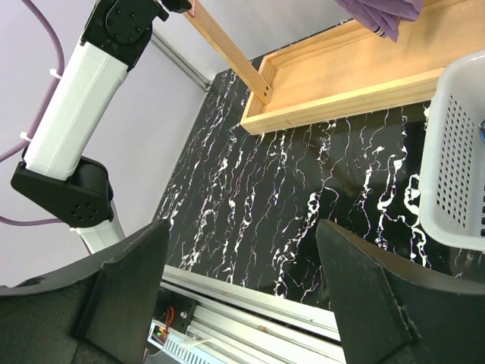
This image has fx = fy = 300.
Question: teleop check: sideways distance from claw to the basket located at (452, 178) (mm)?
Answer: right 260 millimeters

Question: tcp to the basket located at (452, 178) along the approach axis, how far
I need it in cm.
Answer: 16.0 centimeters

